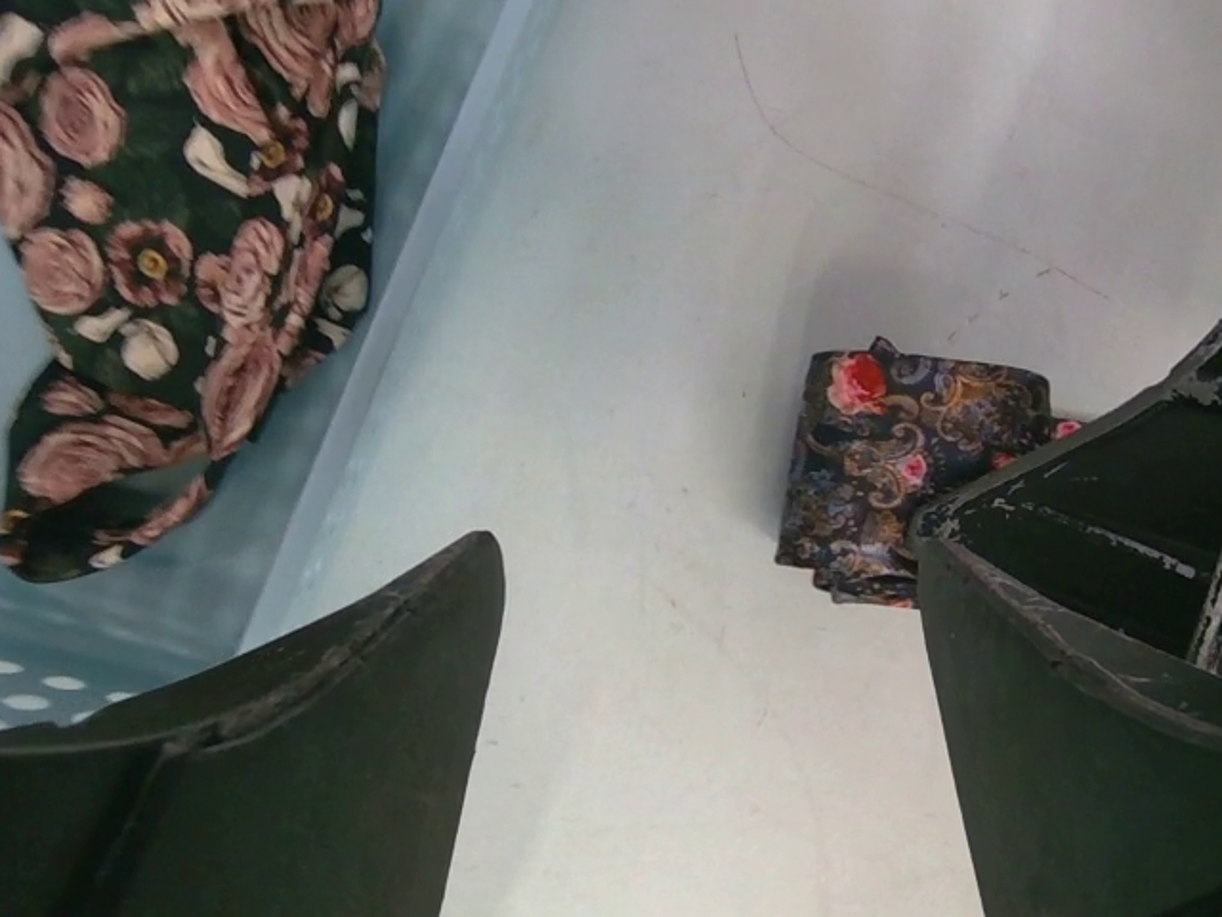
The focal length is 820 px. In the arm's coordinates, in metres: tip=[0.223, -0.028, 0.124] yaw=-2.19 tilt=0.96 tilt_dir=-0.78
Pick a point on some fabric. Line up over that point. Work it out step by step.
Fabric: pixel (168, 115)
Where the gripper would land: (627, 538)
Error right in the picture: about -0.127 m
Error up in the picture: about 0.116 m
Picture right, in the arm's axes = (cos(yaw), sin(yaw)) = (cos(-2.19), sin(-2.19)) = (-0.580, -0.814)
Picture up, in the arm's axes = (-sin(yaw), cos(yaw)) = (0.814, -0.580)
Move = error right * picture right + error up * picture up = -0.127 * (-0.580, -0.814) + 0.116 * (0.814, -0.580) = (0.168, 0.036) m
New position = tip + move = (0.223, -0.028) + (0.168, 0.036) = (0.391, 0.008) m
Distance to move = sqrt(0.168^2 + 0.036^2) = 0.172 m
Lined up before moving (within 0.02 m)? 0.172 >= 0.02, so no
